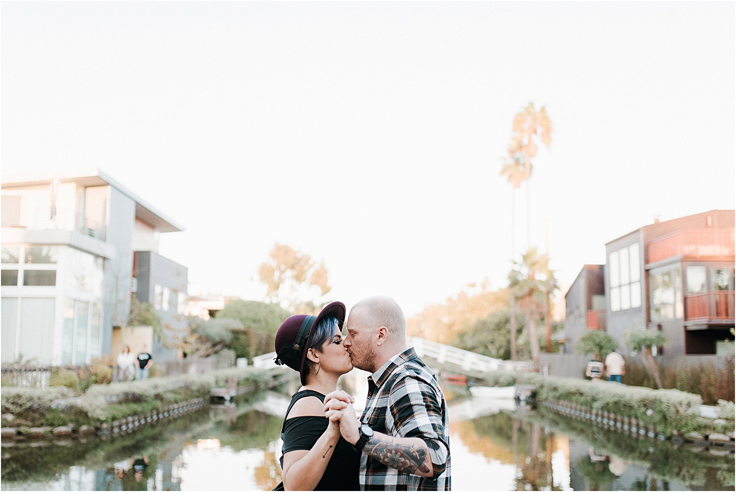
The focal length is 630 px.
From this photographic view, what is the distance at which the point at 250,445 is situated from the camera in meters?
12.4

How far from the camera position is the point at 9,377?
590 inches

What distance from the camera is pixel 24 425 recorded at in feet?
43.1

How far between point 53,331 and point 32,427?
8.56 metres

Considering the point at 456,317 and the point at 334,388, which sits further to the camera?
the point at 456,317

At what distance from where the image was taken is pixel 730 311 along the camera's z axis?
1850 cm

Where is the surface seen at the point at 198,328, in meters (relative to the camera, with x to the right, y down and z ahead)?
(-7.99, 3.90, 30.00)

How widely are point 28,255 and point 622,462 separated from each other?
63.3 ft

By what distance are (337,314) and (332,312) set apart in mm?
50

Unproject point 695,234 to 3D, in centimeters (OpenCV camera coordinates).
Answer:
(1031, -36, 2002)

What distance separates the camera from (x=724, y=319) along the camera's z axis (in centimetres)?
1830

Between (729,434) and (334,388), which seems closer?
(334,388)

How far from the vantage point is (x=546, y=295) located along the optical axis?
2703 centimetres

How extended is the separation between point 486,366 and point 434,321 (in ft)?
71.6

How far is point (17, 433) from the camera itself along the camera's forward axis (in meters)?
13.1

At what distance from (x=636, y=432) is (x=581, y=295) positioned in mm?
14207

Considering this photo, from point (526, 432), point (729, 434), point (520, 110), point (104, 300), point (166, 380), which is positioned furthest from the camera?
point (520, 110)

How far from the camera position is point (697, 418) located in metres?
12.9

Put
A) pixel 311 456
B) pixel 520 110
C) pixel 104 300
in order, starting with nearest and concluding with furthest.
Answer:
pixel 311 456
pixel 104 300
pixel 520 110

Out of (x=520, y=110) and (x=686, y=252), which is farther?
(x=520, y=110)

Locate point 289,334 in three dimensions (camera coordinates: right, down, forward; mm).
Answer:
(-299, 337, 2410)

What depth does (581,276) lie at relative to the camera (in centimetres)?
2803

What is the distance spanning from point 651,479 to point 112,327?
20.9 m
